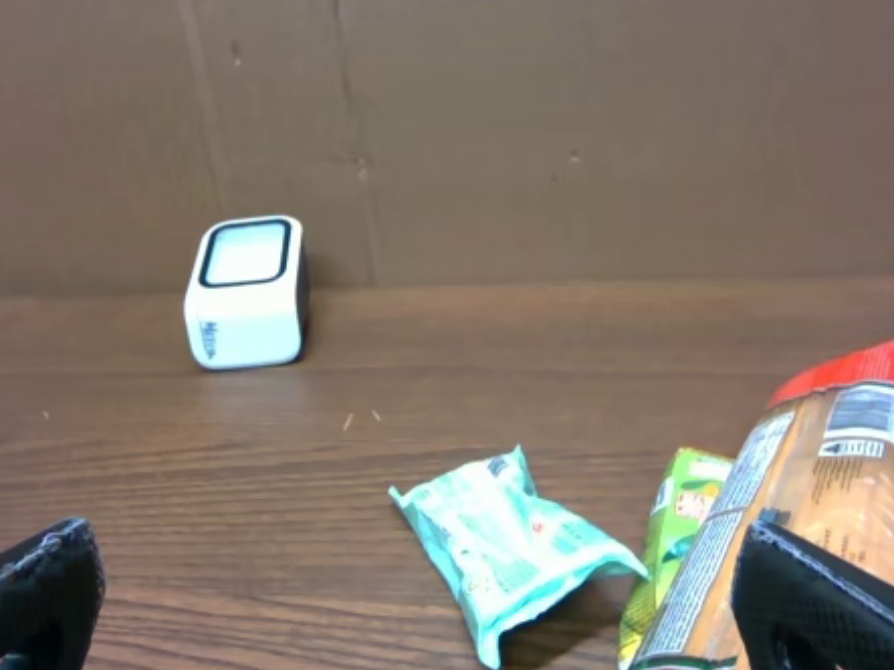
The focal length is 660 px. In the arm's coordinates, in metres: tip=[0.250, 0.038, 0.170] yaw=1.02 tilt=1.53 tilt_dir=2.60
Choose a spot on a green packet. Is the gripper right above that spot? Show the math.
Green packet: at (515, 549)
Spot straight below the gripper: below the picture
Gap right in the picture ≈ 0.029 m
Gap up in the picture ≈ 0.144 m
Picture right, in the arm's axes = (cos(yaw), sin(yaw)) = (cos(1.02), sin(1.02)) = (0.523, 0.852)
Picture up, in the arm's axes = (-sin(yaw), cos(yaw)) = (-0.852, 0.523)
Move = gap right · picture right + gap up · picture up = 0.029 · (0.523, 0.852) + 0.144 · (-0.852, 0.523) = (-0.108, 0.100) m
New position = tip + move = (0.250, 0.038) + (-0.108, 0.100) = (0.142, 0.138) m
Distance to move = √((-0.108)² + 0.100²) = 0.147 m
Lined up (within 0.02 m)? 0.147 ≥ 0.02, so no
